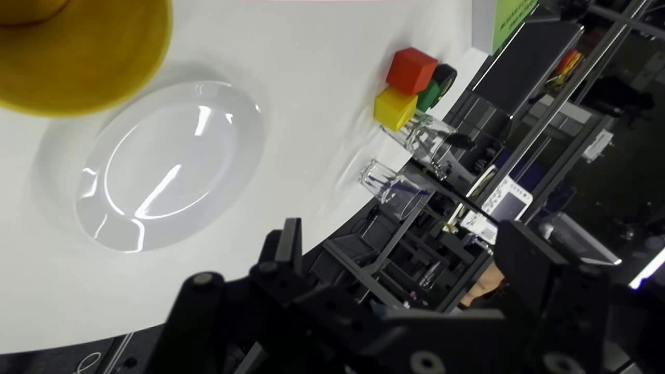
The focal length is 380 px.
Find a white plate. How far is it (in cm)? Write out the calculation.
Pixel: (174, 159)
Edge pixels: (94, 239), (241, 92)
Apparent size = √((241 − 94)² + (239 − 92)²) = 208 px
Physical size ≈ 18.9 cm
Distance from the camera = focal length × physical size ÷ apparent size = 380 × 18.9 ÷ 208 = 34.5 cm
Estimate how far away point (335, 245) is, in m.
4.135
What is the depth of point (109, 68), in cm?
18.7
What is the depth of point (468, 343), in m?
0.090
